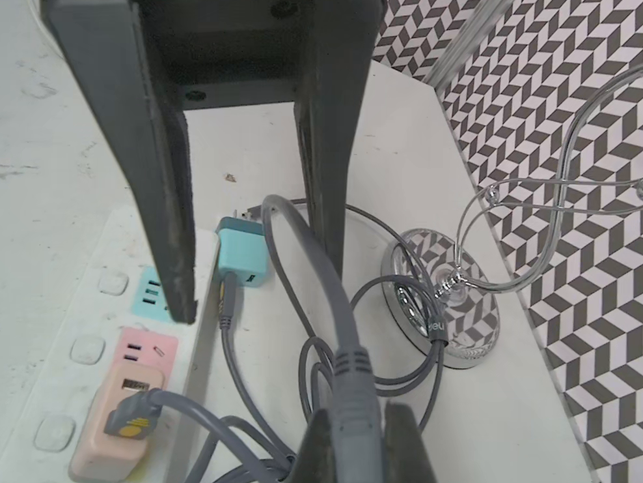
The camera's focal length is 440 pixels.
With respect to the fingers, the teal charger is located on the left.
Along the gripper's pointing direction, the teal charger lies ahead of the fingertips by 24.2 centimetres.
